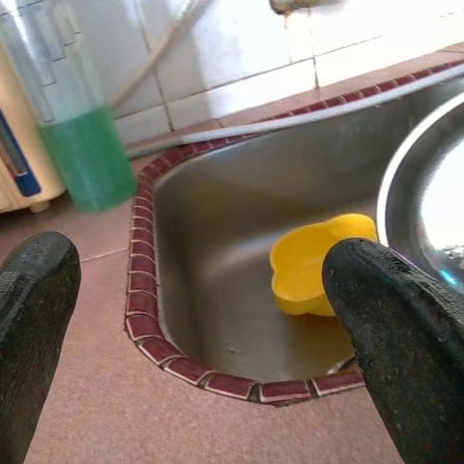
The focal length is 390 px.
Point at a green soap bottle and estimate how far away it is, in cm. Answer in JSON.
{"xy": [41, 36], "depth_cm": 27.2}
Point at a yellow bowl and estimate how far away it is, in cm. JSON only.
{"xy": [298, 255], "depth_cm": 39.3}
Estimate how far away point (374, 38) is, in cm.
47.2
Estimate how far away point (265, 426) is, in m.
0.132
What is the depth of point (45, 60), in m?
0.279
